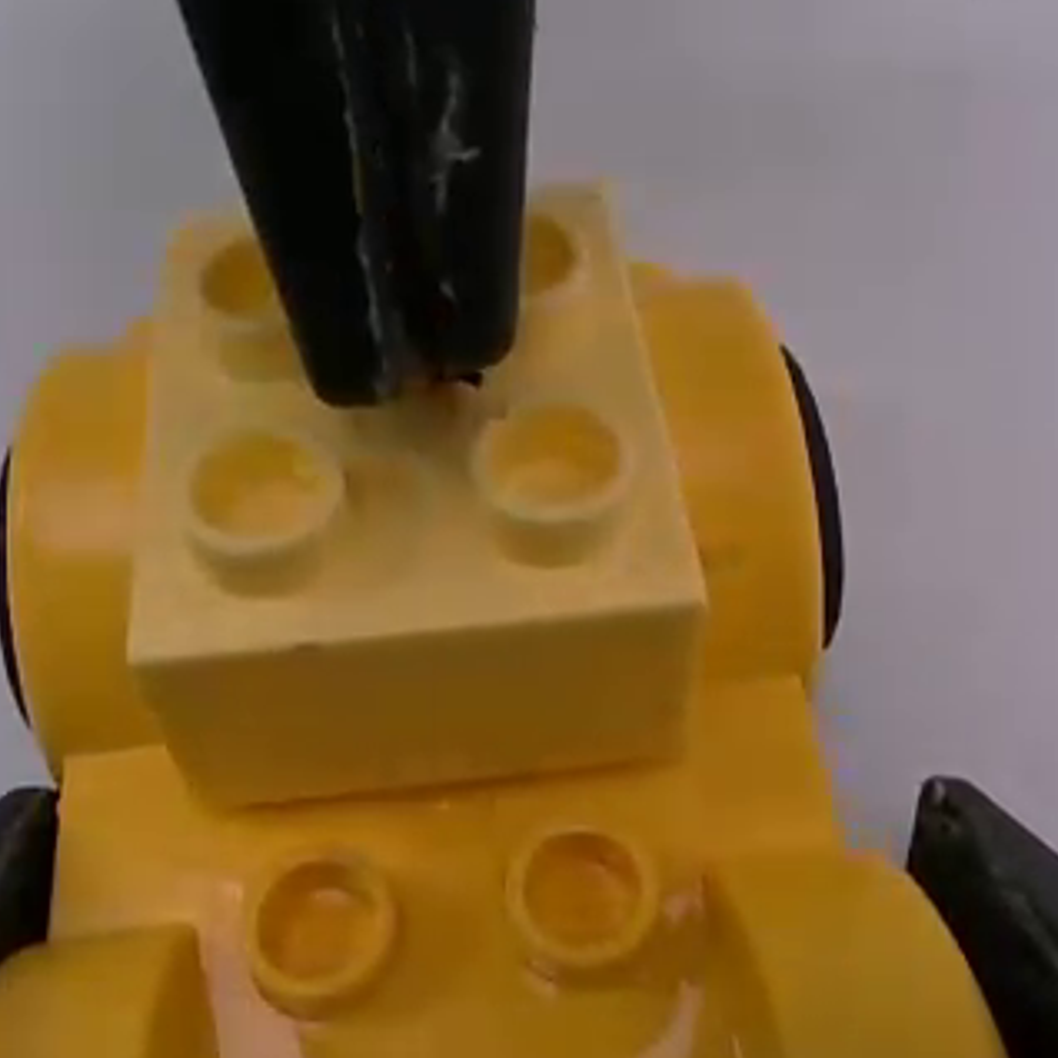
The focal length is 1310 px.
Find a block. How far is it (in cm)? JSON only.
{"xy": [437, 587], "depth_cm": 7.6}
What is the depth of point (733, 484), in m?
0.091
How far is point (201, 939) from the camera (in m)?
0.081
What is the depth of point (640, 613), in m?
0.075
